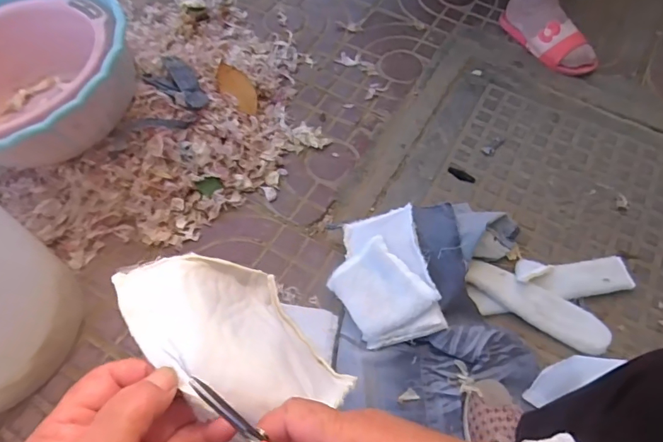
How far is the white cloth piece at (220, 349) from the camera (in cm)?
28.4
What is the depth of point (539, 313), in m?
0.659
